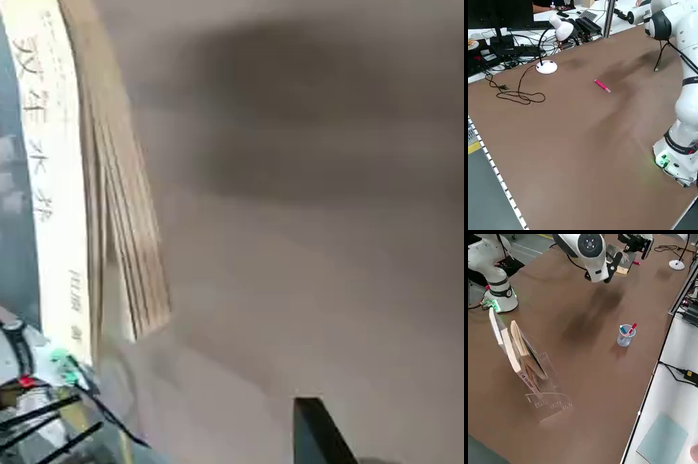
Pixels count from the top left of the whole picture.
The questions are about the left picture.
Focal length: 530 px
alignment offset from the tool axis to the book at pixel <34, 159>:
Left 2.5 in / up 2.7 in
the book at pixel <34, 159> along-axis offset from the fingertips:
5.2 in
